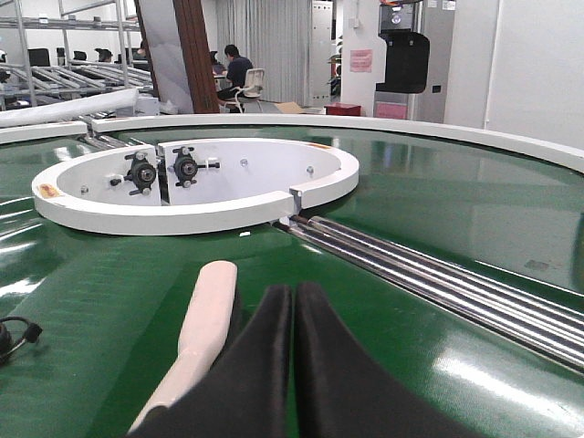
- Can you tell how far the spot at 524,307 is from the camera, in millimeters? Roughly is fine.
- 476 millimeters
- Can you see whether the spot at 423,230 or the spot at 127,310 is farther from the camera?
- The spot at 423,230
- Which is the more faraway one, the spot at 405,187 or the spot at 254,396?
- The spot at 405,187
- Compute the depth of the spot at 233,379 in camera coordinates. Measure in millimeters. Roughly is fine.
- 77 millimeters
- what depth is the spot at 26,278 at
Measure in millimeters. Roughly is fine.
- 549 millimeters
